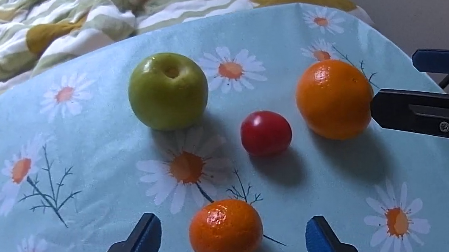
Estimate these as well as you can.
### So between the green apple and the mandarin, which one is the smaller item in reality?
mandarin

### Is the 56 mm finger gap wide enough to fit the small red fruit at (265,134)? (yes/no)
yes

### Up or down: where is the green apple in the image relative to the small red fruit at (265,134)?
up

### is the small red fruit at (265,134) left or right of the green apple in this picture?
right

